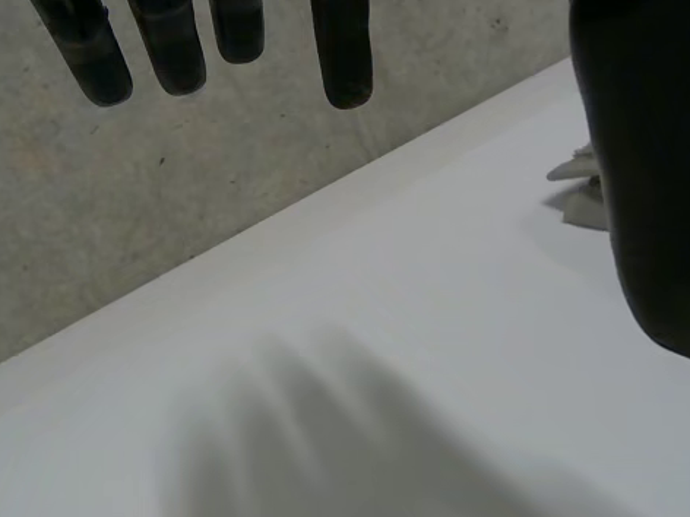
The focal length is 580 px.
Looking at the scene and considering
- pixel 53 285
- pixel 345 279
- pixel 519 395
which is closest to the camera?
pixel 519 395

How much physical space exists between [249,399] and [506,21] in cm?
55.6

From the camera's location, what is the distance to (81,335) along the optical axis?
51.4cm

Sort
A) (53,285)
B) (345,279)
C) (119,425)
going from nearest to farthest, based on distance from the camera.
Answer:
(119,425) < (345,279) < (53,285)

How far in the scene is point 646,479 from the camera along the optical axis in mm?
208

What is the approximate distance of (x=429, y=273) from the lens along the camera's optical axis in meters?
0.398

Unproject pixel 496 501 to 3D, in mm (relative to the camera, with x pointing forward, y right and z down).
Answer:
(225, 59, 95)

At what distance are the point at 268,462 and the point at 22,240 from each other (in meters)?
0.367

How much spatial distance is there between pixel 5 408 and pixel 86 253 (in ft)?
0.530

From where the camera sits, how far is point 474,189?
1.578 feet

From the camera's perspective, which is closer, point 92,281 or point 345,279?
point 345,279

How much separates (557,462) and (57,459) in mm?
290

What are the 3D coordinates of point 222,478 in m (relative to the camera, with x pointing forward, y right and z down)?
(0.293, -0.062, 0.112)

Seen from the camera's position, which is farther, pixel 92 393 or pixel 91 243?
pixel 91 243

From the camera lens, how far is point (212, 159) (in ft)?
1.889

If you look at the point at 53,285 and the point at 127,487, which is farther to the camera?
the point at 53,285

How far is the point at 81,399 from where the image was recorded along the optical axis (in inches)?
16.02

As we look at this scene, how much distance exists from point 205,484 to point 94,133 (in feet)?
1.212

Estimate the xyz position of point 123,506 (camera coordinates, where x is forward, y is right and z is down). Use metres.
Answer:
(0.295, -0.113, 0.127)

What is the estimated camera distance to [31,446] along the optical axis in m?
0.376

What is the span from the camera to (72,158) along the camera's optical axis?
52.9 centimetres

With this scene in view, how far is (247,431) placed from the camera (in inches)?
12.61

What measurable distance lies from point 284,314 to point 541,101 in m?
0.375
